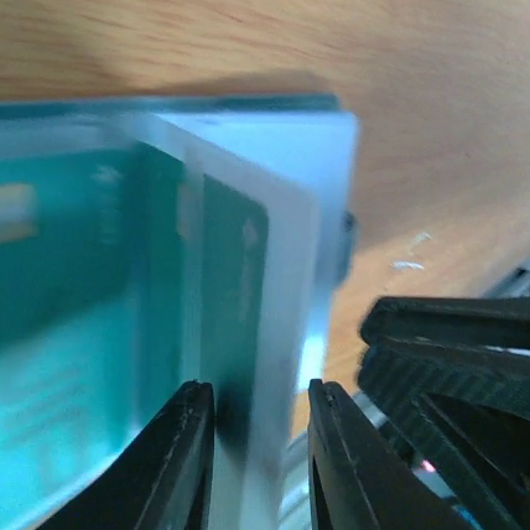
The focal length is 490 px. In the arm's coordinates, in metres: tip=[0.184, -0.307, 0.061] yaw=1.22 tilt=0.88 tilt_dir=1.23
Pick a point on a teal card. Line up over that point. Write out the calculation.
Teal card: at (3, 315)
Spot straight below the gripper: (261, 408)
Error right in the picture ≈ -0.027 m
Error up in the picture ≈ 0.017 m
Picture right, in the arm's axes = (cos(yaw), sin(yaw)) = (cos(1.22), sin(1.22)) = (0.344, 0.939)
Picture up, in the arm's axes = (-sin(yaw), cos(yaw)) = (-0.939, 0.344)
Move = error right × picture right + error up × picture up = -0.027 × (0.344, 0.939) + 0.017 × (-0.939, 0.344) = (-0.025, -0.020) m
Goal = tip + move = (0.184, -0.307) + (-0.025, -0.020) = (0.159, -0.327) m
Length of the move = √((-0.025)² + (-0.020)²) = 0.032 m
Lined up before the move (within 0.02 m)? 0.032 ≥ 0.02, so no
